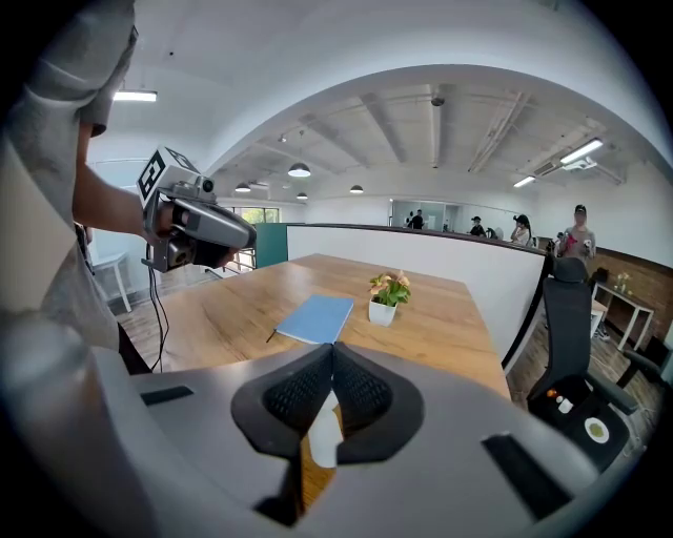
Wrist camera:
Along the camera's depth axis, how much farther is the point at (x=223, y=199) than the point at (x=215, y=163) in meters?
About 2.23 m
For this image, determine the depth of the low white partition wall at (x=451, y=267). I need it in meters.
About 0.77 m
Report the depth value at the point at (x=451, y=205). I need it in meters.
About 4.92 m
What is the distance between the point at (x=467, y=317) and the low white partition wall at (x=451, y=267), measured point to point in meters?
About 0.43 m
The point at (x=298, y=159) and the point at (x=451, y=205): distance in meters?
About 5.58 m
